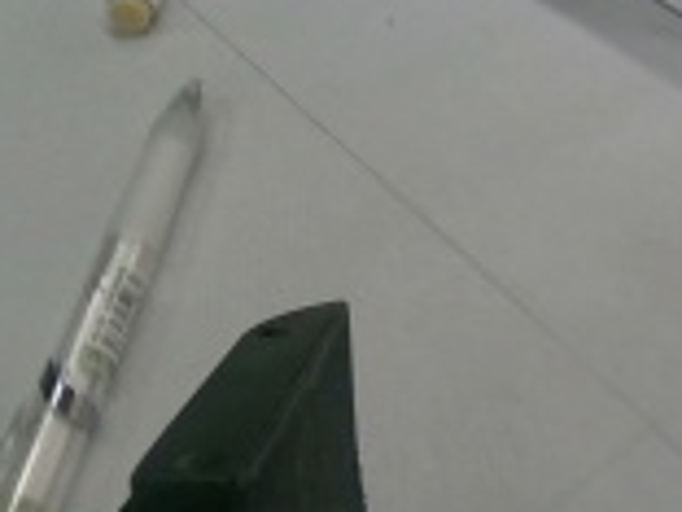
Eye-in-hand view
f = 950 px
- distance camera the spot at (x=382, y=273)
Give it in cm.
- 20.4 centimeters, roughly.
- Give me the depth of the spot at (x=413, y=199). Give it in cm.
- The spot at (x=413, y=199) sits about 21.6 centimeters away.
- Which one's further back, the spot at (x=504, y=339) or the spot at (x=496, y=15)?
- The spot at (x=496, y=15), I'd say.
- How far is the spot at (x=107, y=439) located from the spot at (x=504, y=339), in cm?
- I'd say 7.8 centimeters.
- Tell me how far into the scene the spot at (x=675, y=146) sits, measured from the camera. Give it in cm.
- 21.5 centimeters.
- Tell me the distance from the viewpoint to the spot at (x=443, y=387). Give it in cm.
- 18.3 centimeters from the camera.
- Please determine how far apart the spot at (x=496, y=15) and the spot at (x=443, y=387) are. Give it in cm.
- Around 11.8 centimeters.
